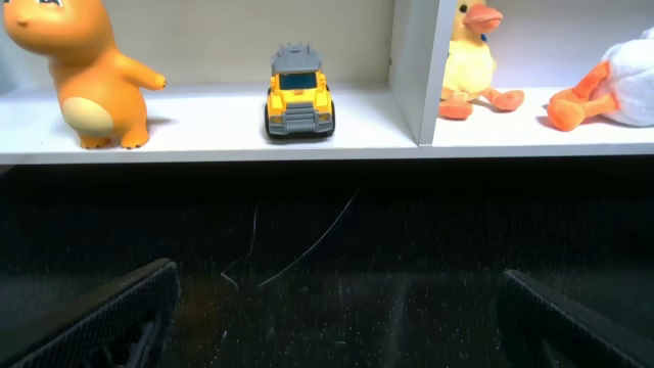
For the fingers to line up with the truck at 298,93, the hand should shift 32 millimeters to the left.
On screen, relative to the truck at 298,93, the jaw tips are lower.
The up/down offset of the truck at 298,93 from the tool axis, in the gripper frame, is 17 millimeters up.
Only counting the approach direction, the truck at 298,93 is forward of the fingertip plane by 218 millimeters.
